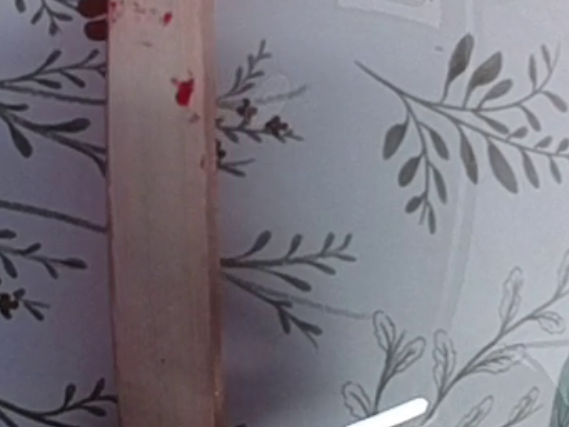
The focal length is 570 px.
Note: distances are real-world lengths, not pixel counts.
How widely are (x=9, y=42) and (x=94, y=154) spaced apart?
0.03 m

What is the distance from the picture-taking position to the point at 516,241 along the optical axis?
0.13 metres

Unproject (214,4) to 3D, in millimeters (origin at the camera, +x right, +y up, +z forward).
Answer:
(-13, 41, 106)

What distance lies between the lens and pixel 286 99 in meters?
0.11

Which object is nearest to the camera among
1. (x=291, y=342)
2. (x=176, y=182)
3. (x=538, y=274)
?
(x=176, y=182)

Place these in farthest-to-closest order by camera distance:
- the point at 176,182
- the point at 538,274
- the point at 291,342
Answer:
the point at 538,274
the point at 291,342
the point at 176,182

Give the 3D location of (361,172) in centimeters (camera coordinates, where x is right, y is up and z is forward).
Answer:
(1.6, 0.8, 11.8)

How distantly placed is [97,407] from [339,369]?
50 millimetres

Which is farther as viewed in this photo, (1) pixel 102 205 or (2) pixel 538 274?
(2) pixel 538 274

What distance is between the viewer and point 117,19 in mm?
91

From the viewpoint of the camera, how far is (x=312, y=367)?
0.379ft

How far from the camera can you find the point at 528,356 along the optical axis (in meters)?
0.14

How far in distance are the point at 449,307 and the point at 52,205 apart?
88 mm

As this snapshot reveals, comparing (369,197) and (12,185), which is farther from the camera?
(369,197)

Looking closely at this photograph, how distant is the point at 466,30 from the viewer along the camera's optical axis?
126 mm

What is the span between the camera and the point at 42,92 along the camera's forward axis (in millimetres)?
97

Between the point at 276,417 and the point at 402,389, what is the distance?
30mm

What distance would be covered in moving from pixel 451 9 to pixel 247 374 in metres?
0.09

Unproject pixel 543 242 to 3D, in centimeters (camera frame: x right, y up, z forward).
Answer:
(6.6, -0.8, 13.5)

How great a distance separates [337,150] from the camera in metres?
0.12

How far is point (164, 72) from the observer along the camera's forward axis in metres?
0.09

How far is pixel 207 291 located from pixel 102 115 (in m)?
0.04

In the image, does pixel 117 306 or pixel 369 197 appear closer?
pixel 117 306
